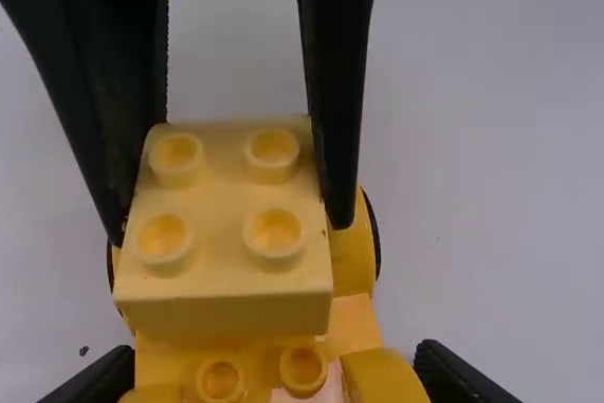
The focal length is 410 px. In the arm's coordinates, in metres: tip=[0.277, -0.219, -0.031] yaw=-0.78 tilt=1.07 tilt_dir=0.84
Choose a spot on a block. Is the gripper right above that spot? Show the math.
Block: at (226, 259)
Where the gripper would land: (276, 365)
Gap right in the picture ~ -0.004 m
Gap up in the picture ~ 0.004 m
Picture right, in the arm's axes = (cos(yaw), sin(yaw)) = (cos(-0.78), sin(-0.78)) = (0.711, -0.703)
Picture up, in the arm's axes = (-sin(yaw), cos(yaw)) = (0.703, 0.711)
Move = gap right * picture right + gap up * picture up = -0.004 * (0.711, -0.703) + 0.004 * (0.703, 0.711) = (0.000, 0.006) m
Target = tip + move = (0.277, -0.219) + (0.000, 0.006) = (0.277, -0.213) m
Length of the move = sqrt(0.000**2 + 0.006**2) = 0.006 m
Lined up (within 0.02 m)? 0.006 < 0.02, so yes
